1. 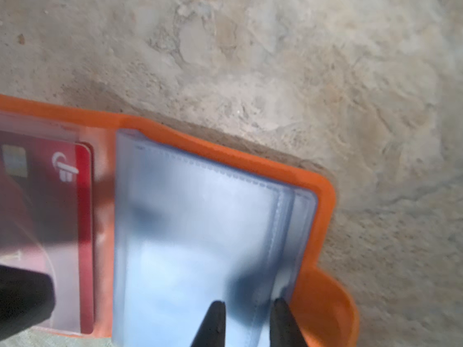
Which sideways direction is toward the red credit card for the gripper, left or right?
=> Left.
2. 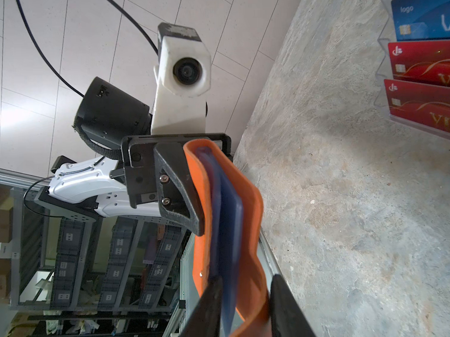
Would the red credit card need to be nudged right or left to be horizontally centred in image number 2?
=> Left.
